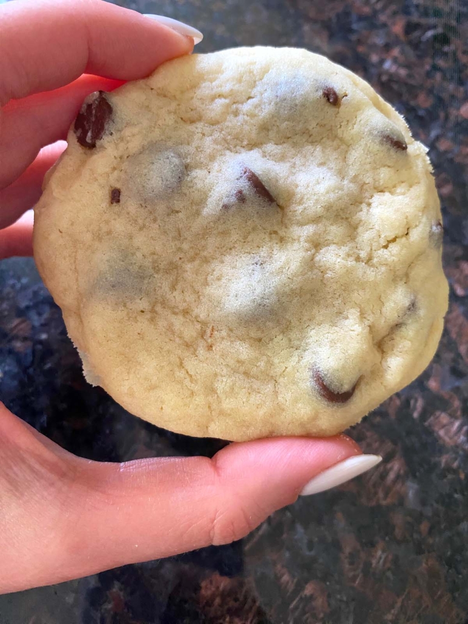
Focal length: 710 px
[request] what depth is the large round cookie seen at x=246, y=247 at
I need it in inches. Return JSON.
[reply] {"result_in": 5.7}
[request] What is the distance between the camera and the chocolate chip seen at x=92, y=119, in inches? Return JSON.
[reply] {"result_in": 5.8}
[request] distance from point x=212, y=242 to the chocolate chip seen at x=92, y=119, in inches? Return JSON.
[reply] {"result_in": 1.4}
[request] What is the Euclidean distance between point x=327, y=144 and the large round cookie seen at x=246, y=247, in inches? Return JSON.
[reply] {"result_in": 1.1}
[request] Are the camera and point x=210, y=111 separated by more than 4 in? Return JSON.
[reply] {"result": true}
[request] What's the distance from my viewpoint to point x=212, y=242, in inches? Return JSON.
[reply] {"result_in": 5.7}
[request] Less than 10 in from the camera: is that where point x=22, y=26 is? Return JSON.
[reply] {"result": true}
